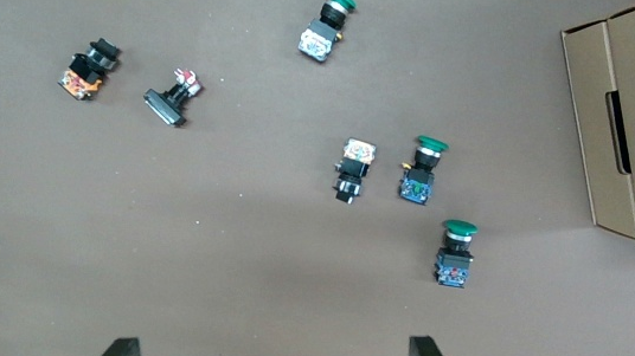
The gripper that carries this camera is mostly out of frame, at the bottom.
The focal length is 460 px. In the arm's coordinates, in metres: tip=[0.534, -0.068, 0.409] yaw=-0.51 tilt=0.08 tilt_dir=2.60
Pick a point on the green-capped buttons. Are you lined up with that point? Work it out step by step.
Green-capped buttons: pixel (422, 169)
Where the gripper would land: (319, 194)
Error right in the image ≈ 0.126 m
Error up in the image ≈ 0.031 m
Image right, in the arm's axes = (cos(yaw), sin(yaw)) = (cos(-0.51), sin(-0.51)) = (0.873, -0.488)
Image up, in the arm's axes = (-sin(yaw), cos(yaw)) = (0.488, 0.873)
Move = error right * image right + error up * image up = 0.126 * (0.873, -0.488) + 0.031 * (0.488, 0.873) = (0.125, -0.034) m
Goal = tip + move = (0.534, -0.068) + (0.125, -0.034) = (0.659, -0.102) m
Distance to move = sqrt(0.125^2 + (-0.034)^2) = 0.130 m
Lined up (within 0.02 m)? 0.130 >= 0.02, so no
